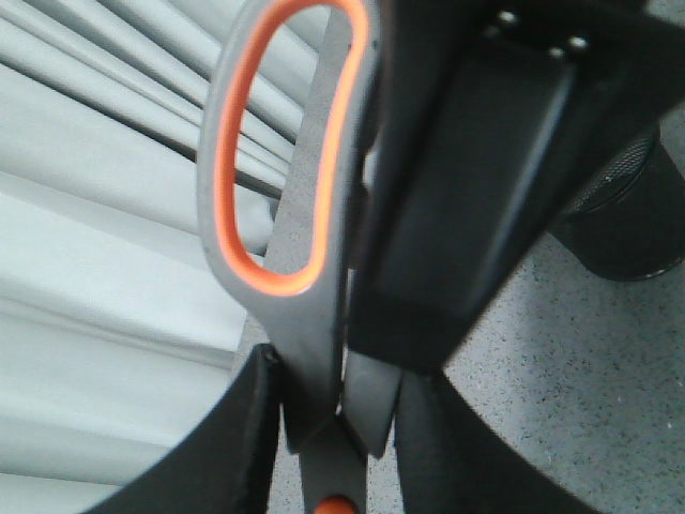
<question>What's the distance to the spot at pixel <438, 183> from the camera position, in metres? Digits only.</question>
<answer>0.075</answer>
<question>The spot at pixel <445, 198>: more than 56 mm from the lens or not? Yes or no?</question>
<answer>Yes.</answer>
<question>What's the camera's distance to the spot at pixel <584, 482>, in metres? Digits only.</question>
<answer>0.313</answer>
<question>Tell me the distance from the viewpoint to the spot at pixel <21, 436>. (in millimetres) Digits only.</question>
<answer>480</answer>
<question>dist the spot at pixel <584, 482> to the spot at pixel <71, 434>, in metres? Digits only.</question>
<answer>0.443</answer>
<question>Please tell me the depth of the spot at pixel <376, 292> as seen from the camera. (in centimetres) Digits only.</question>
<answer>8.6</answer>
